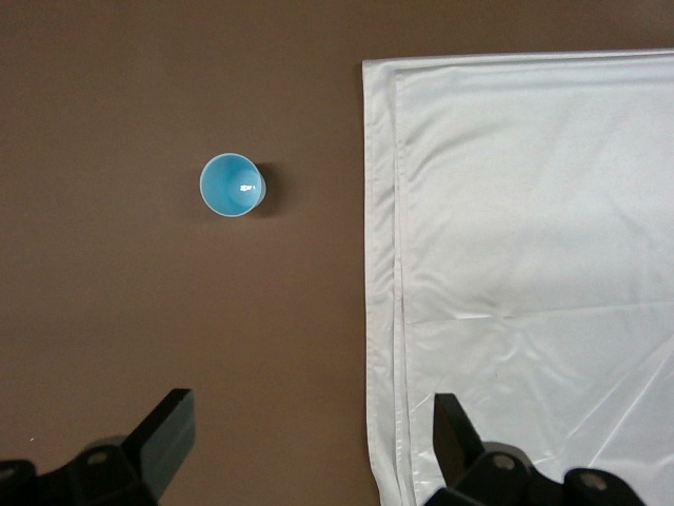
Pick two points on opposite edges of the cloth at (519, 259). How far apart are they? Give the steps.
True size ≈ 56.8 cm
Edge pixels: (518, 54), (520, 445)
Size in the image = √((520 − 518)² + (445 − 54)²) = 391 px
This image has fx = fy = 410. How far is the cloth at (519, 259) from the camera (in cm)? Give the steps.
Distance from the camera = focal length × true size / size in the image = 410 × 56.8 / 391 = 59.6 cm
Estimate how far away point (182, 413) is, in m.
0.141
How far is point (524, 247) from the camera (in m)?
0.584
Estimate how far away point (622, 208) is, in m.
0.576
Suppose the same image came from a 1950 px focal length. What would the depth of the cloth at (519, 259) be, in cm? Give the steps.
Distance from the camera = focal length × true size / size in the image = 1950 × 56.8 / 391 = 283.3 cm
